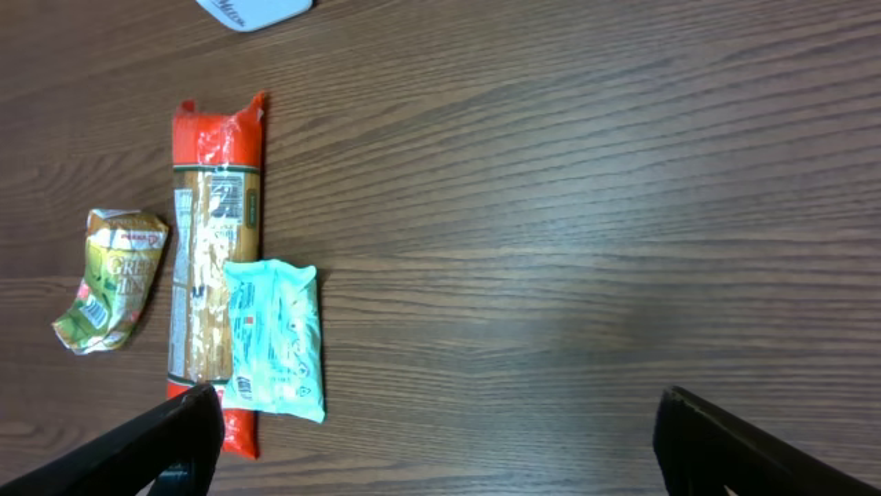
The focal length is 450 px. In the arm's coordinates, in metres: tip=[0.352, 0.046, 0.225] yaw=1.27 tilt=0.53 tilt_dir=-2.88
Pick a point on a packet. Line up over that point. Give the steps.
Packet: at (127, 233)
Going straight down, the gripper lands at: (536, 299)
Error right in the image ≈ -0.354 m
Error up in the image ≈ 0.050 m
Image right, in the arm's axes = (cos(yaw), sin(yaw)) = (cos(1.27), sin(1.27)) = (0.296, 0.955)
Image up, in the arm's axes = (-sin(yaw), cos(yaw)) = (-0.955, 0.296)
Move = error right × image right + error up × image up = -0.354 × (0.296, 0.955) + 0.050 × (-0.955, 0.296) = (-0.153, -0.323) m
Target = tip + move = (0.352, 0.046) + (-0.153, -0.323) = (0.199, -0.277) m
Length of the move = √((-0.153)² + (-0.323)²) = 0.357 m
Lined up to begin with (within 0.02 m)? 0.357 ≥ 0.02, so no
